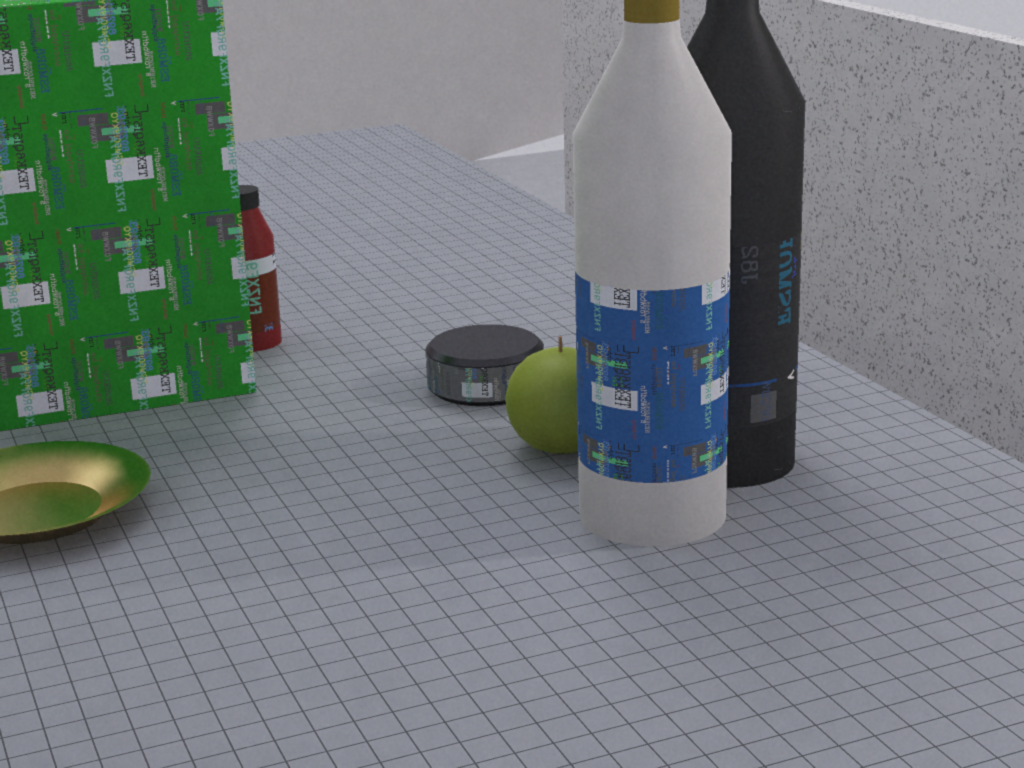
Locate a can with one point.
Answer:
(477, 362)

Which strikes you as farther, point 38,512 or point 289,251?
point 289,251

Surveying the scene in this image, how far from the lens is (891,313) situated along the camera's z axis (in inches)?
63.14

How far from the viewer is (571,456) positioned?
3.708ft

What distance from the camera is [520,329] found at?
1265 mm

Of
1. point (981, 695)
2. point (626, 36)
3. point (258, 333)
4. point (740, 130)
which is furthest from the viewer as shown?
point (258, 333)

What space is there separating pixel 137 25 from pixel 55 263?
0.558ft

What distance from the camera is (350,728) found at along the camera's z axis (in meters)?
0.827

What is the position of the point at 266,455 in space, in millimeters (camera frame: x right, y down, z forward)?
(-163, 47, 1147)

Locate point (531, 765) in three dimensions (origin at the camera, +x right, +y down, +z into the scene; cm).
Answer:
(0.9, 17.5, 79.3)

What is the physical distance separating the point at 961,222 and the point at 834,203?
198 millimetres

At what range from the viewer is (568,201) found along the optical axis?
7.372 ft

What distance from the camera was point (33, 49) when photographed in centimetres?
112.7

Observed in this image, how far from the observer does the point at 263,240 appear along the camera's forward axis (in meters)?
1.320

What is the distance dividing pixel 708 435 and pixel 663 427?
3.1cm

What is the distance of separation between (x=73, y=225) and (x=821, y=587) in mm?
562

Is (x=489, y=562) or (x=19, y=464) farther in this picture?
(x=19, y=464)

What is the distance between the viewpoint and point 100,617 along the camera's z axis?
37.03 inches
